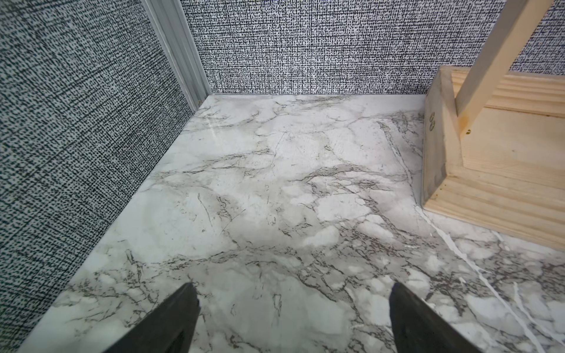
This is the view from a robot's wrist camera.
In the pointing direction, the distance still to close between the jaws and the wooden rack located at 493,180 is 0.088m.
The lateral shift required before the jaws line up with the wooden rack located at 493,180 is 0.175m right.
